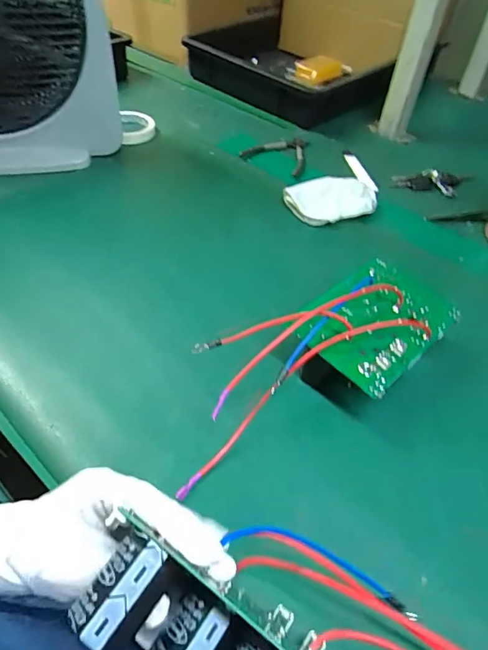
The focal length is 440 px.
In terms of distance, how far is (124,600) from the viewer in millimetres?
218

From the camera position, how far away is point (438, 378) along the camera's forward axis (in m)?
0.460

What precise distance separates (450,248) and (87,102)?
572 millimetres

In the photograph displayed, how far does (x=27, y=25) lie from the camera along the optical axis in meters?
0.560

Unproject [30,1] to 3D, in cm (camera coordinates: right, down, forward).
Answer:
(-26.1, -39.6, 53.8)

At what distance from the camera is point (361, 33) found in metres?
1.051

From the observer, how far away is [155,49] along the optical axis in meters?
1.051

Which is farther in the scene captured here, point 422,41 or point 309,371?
point 422,41

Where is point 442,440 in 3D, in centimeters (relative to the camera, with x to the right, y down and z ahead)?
(18.9, 11.1, 41.9)

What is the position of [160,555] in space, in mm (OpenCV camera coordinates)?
(-43, 119, 228)

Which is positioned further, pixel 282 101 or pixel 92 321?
pixel 282 101

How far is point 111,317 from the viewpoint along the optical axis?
51.1 cm

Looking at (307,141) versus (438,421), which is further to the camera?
(307,141)

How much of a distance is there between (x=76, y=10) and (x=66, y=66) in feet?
0.248

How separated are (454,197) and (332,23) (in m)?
0.636

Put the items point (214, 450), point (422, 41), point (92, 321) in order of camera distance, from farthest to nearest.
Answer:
1. point (422, 41)
2. point (92, 321)
3. point (214, 450)

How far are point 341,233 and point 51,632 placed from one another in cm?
56.7

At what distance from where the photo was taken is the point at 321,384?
1.432ft

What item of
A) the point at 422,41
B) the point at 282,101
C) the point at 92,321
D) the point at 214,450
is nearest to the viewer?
the point at 214,450

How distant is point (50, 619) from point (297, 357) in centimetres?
34.0

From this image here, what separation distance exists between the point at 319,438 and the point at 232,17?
1.021m

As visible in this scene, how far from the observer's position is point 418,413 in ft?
1.412

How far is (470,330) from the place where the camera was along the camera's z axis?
1.672 ft
